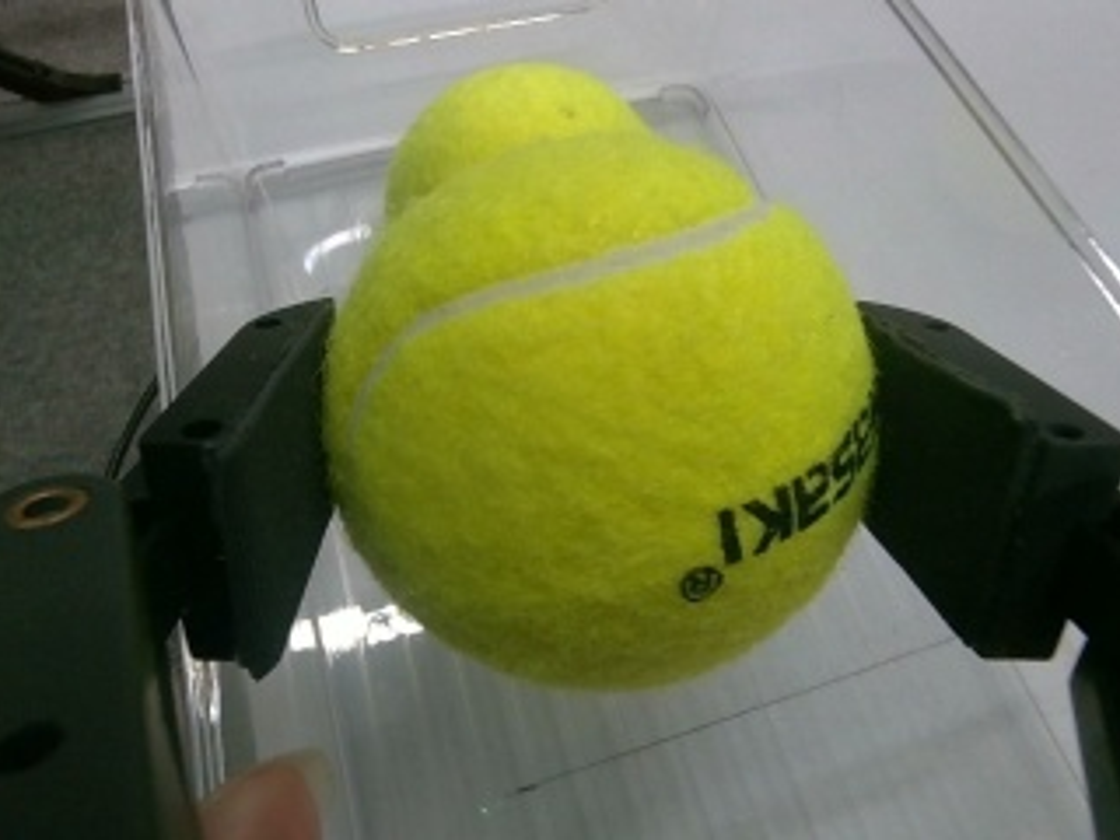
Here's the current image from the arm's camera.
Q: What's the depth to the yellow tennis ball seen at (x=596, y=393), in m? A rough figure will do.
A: About 0.08 m.
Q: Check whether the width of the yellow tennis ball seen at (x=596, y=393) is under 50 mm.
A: No.
